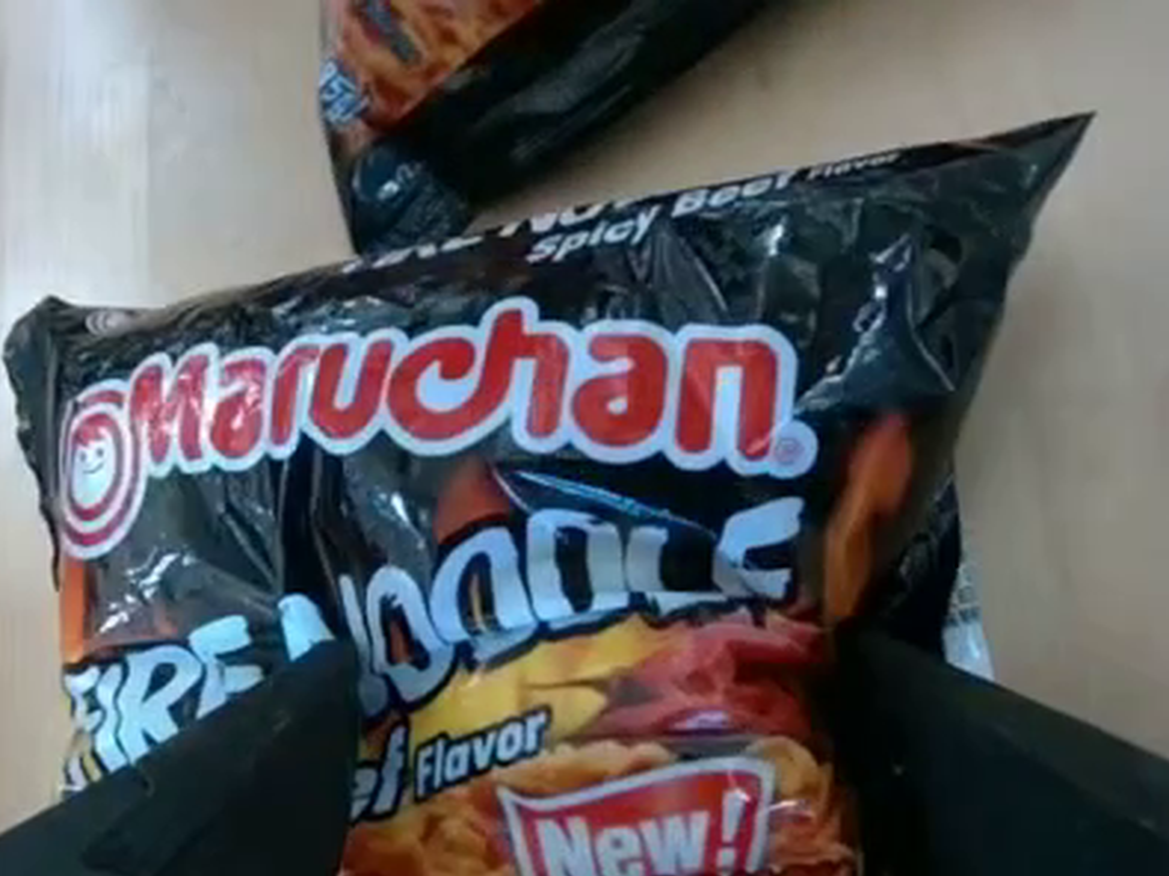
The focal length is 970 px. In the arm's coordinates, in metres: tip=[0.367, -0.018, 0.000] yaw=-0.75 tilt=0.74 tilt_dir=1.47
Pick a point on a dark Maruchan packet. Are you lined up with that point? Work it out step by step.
Dark Maruchan packet: at (540, 563)
Going straight down, the gripper lands at: (600, 697)
Error right in the image ≈ 0.005 m (measured in the arm's xy plane; from this camera angle, the point appears left of the landing spot)
Error up in the image ≈ 0.011 m
Image right, in the arm's axes = (cos(yaw), sin(yaw)) = (cos(-0.75), sin(-0.75)) = (0.732, -0.682)
Image up, in the arm's axes = (-sin(yaw), cos(yaw)) = (0.682, 0.732)
Move = error right · image right + error up · image up = 0.005 · (0.732, -0.682) + 0.011 · (0.682, 0.732) = (0.011, 0.005) m
New position = tip + move = (0.367, -0.018) + (0.011, 0.005) = (0.378, -0.013) m
Distance to move = √(0.011² + 0.005²) = 0.012 m
Lined up (within 0.02 m)? 0.012 < 0.02, so yes
